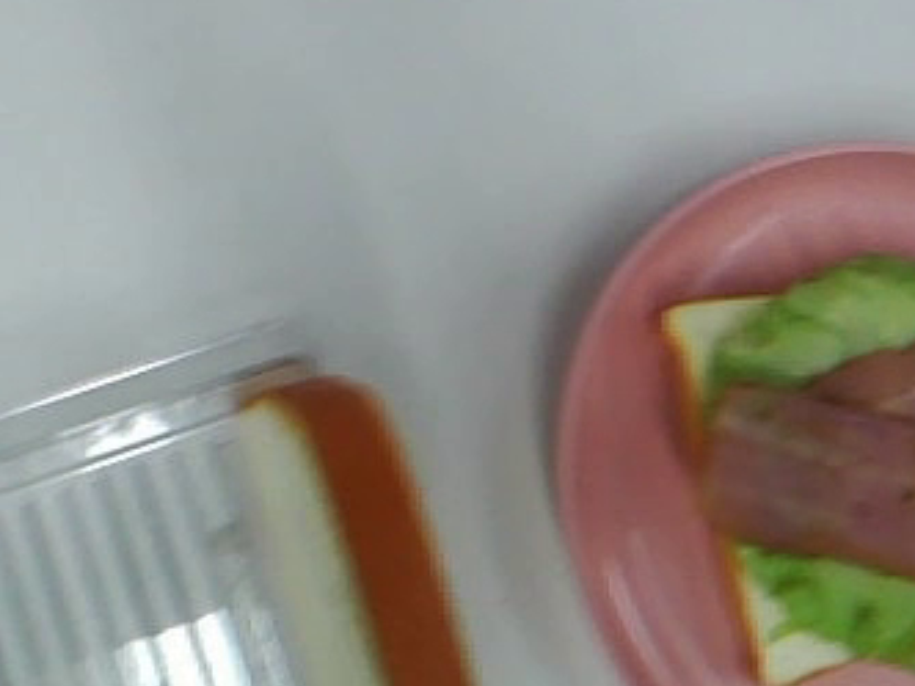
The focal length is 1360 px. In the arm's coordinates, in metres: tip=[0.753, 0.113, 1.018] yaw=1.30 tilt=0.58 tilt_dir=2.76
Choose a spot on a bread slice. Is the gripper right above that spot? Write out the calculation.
Bread slice: at (359, 596)
Going straight down, the gripper lands at: (360, 487)
Gap right in the image ≈ 0.001 m
Gap up in the image ≈ -0.021 m
Image right, in the arm's axes = (cos(yaw), sin(yaw)) = (cos(1.30), sin(1.30)) = (0.267, 0.964)
Image up, in the arm's axes = (-sin(yaw), cos(yaw)) = (-0.964, 0.267)
Move = gap right * image right + gap up * image up = 0.001 * (0.267, 0.964) + (-0.021) * (-0.964, 0.267) = (0.021, -0.005) m
Target = tip + move = (0.753, 0.113) + (0.021, -0.005) = (0.774, 0.108) m
Length of the move = sqrt(0.021^2 + (-0.005)^2) = 0.022 m
Lined up (within 0.02 m)? 0.022 >= 0.02, so no
